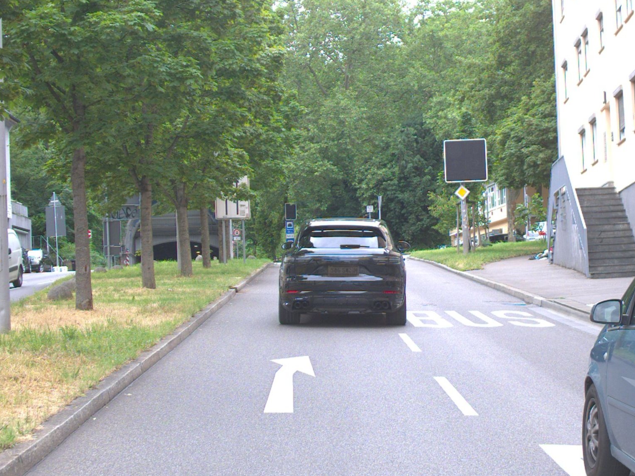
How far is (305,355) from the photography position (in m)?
17.3

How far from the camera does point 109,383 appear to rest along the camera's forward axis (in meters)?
12.7

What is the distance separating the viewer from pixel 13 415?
405 inches

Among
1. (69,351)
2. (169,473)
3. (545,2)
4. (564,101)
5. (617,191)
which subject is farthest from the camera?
(545,2)

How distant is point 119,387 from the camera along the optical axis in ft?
41.5

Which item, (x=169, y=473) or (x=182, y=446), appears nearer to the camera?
(x=169, y=473)

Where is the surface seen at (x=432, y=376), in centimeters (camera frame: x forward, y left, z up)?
(1495, -120, -143)

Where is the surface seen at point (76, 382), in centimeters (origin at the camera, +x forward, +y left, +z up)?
(1244, 208, -124)

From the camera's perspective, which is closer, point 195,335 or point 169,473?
point 169,473

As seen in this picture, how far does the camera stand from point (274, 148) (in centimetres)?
4747

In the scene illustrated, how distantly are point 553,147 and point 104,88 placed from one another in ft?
108

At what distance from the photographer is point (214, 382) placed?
45.7 feet

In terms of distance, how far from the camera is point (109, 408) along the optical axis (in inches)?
458

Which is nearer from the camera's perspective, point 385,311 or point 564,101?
point 385,311

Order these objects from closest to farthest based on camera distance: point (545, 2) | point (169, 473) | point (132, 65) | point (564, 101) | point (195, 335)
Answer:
1. point (169, 473)
2. point (195, 335)
3. point (132, 65)
4. point (564, 101)
5. point (545, 2)

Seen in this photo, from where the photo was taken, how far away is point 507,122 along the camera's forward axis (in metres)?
63.2

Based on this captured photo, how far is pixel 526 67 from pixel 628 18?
2353cm

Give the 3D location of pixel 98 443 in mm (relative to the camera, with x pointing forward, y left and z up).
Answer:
(9977, 1517, -1419)

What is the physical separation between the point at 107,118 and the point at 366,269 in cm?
499

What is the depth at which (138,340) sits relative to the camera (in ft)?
55.6

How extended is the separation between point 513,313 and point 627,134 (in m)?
13.3

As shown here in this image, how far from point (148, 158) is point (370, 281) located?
11.6 meters

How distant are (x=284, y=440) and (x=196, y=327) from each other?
10663mm
